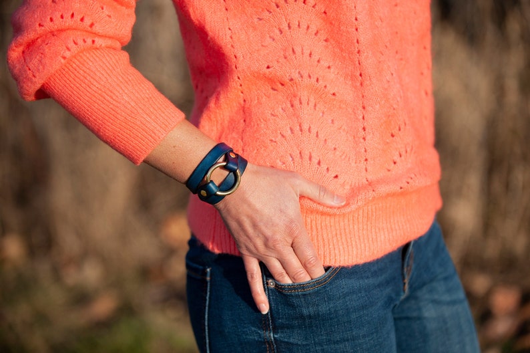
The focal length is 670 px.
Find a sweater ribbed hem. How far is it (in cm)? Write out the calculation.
Location: (340, 229)
Endpoints: (193, 233), (432, 221)
Span in the image = √((432 - 193)² + (233 - 221)²) = 239 px
True span ≈ 29.1 cm
Distance from the camera = focal length · true span / span in the image = 670 · 29.1 / 239 = 81.6 cm
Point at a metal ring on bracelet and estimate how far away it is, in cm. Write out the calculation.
Location: (219, 191)
Endpoints: (205, 180), (240, 180)
Span in the image = 240 - 205 = 35 px
True span ≈ 3.9 cm
Distance from the camera = focal length · true span / span in the image = 670 · 3.9 / 35 = 74.7 cm
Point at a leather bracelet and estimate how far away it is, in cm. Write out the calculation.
Location: (209, 168)
Endpoints: (198, 195), (236, 154)
Span in the image = √((236 - 198)² + (195 - 154)²) = 56 px
True span ≈ 6.3 cm
Distance from the camera = focal length · true span / span in the image = 670 · 6.3 / 56 = 75.4 cm
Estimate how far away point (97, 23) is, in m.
0.736
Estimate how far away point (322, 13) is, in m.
0.778
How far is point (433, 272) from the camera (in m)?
0.950
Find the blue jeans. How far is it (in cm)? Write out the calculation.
Location: (334, 306)
Endpoints: (190, 308), (466, 304)
Span in the image = √((466 - 190)² + (308 - 304)²) = 276 px
True span ≈ 33.7 cm
Distance from the camera = focal length · true span / span in the image = 670 · 33.7 / 276 = 81.8 cm
